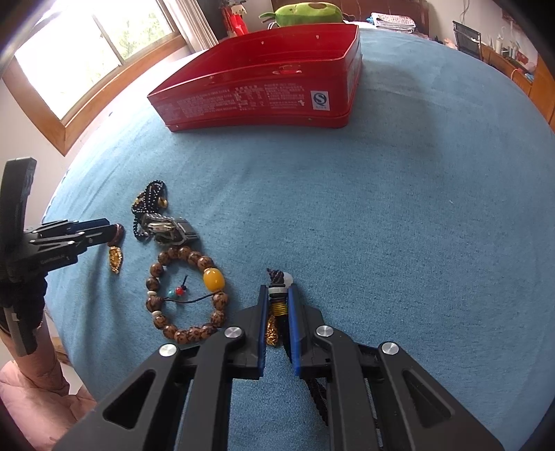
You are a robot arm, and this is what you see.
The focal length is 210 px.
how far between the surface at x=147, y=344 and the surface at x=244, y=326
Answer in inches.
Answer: 4.5
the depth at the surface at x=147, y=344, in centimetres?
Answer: 13.1
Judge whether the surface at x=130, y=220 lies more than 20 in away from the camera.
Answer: No.
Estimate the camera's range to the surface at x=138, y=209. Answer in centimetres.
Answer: 18.4
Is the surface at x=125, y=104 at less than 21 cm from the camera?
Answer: No.
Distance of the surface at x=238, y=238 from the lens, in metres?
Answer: 0.150
